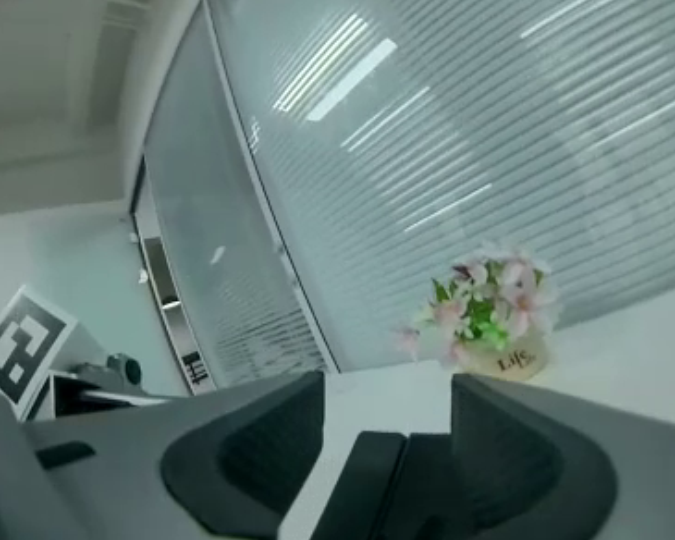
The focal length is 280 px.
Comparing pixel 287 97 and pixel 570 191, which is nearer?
pixel 570 191

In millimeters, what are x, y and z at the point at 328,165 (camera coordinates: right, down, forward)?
(-24, -235, 607)

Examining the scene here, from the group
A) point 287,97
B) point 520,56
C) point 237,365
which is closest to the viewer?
point 520,56

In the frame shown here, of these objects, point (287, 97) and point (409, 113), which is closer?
point (409, 113)

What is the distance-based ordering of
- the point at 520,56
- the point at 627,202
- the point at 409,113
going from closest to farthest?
1. the point at 627,202
2. the point at 520,56
3. the point at 409,113

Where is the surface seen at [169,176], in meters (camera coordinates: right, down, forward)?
(-0.833, -0.434, 1.248)

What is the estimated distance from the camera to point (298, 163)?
665 mm

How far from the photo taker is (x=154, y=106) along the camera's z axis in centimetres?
126.5

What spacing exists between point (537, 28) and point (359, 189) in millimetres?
436

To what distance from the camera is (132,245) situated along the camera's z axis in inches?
80.14

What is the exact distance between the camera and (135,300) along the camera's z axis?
6.054 feet

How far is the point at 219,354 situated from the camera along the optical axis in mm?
1251

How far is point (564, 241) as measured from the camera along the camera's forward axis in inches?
13.41

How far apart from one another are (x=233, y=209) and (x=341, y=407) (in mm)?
678

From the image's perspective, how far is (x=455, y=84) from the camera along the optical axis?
382 mm

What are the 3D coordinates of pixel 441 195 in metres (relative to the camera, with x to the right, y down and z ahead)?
(0.180, -0.131, 0.456)

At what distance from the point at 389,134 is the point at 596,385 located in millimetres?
506

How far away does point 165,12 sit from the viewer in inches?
42.23

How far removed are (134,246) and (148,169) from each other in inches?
33.54

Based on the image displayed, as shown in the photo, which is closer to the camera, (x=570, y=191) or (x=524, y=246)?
(x=570, y=191)

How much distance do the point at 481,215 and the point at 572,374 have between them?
10.87 inches

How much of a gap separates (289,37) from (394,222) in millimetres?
572

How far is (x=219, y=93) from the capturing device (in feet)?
2.736
